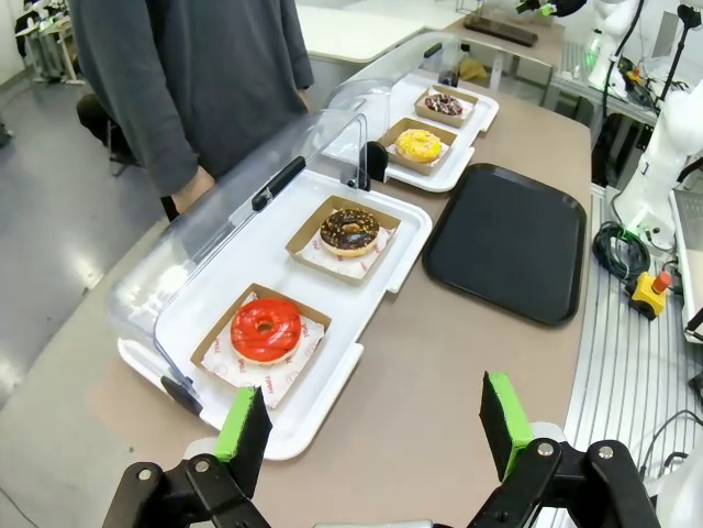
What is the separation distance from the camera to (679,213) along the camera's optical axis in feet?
2.995

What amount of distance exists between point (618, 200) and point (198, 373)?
106.8 cm

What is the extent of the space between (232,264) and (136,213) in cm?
162.0

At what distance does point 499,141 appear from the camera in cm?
85.7

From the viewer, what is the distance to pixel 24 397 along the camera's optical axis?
1203 mm

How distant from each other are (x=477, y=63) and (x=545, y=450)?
3042mm

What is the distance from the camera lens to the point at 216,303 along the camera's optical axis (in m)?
0.559

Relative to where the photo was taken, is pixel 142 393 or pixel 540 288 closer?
pixel 142 393

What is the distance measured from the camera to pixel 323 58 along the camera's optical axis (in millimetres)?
1206

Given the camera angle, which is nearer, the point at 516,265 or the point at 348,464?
the point at 348,464

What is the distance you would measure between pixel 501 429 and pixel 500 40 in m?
1.858

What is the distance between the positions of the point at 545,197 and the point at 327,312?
1.671 feet

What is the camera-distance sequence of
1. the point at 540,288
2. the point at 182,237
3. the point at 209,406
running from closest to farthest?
the point at 182,237
the point at 209,406
the point at 540,288

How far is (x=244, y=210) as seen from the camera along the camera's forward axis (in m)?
0.418

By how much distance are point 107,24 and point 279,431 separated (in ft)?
1.853

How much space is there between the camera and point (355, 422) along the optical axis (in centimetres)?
45.6

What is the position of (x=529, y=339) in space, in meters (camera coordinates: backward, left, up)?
(-0.531, -0.258, -0.100)

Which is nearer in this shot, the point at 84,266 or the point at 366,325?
the point at 366,325

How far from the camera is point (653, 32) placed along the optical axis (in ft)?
5.354

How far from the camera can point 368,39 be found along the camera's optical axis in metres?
1.280

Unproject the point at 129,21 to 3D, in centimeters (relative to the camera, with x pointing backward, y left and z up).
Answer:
(-39.5, 29.4, 32.8)

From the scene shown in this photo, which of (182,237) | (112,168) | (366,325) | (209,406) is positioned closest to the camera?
(182,237)

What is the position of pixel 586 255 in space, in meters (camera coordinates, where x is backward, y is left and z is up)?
(-0.636, -0.425, 0.026)
